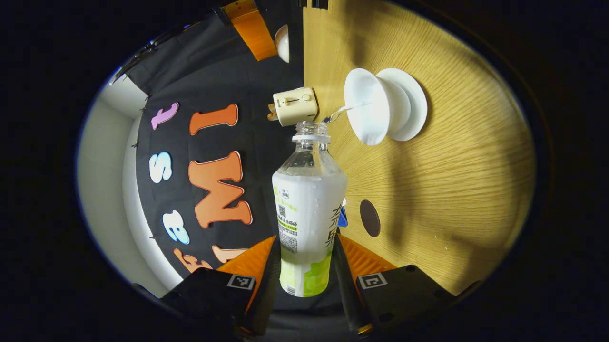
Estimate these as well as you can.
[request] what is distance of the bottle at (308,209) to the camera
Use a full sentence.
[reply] In camera coordinates, the bottle at (308,209) has a depth of 9.2 cm.
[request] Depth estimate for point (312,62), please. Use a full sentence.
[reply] The z-distance from the camera to point (312,62) is 35.9 cm.
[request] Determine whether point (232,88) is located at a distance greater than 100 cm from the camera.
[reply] No
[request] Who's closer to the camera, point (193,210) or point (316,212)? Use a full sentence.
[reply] Point (193,210) and point (316,212) differ in depth, and the closer of them is point (316,212).
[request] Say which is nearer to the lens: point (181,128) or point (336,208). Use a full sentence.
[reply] In the depth comparison of point (181,128) and point (336,208), the closer one is point (336,208).
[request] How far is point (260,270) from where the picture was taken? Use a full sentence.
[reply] Seen from the camera, point (260,270) lies at a depth of 7.9 cm.
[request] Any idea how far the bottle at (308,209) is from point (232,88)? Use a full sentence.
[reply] The distance from the bottle at (308,209) to point (232,88) is 85.2 cm.
